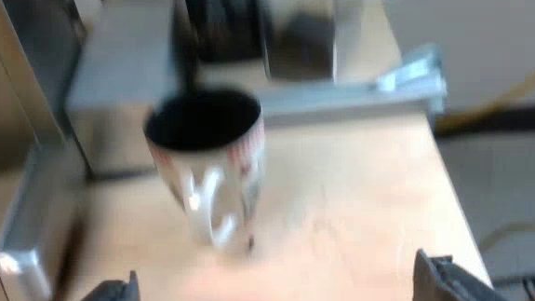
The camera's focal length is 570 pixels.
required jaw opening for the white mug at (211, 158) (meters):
0.074
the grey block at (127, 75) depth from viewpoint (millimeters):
484
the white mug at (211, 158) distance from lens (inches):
14.1
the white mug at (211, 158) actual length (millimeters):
113
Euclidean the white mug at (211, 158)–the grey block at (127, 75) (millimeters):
169
